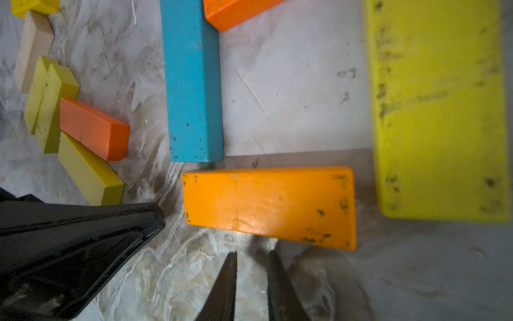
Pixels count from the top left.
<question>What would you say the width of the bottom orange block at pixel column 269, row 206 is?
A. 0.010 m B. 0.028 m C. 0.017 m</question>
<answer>B.</answer>
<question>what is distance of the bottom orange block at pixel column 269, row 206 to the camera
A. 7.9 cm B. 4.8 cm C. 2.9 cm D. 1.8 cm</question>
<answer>A.</answer>
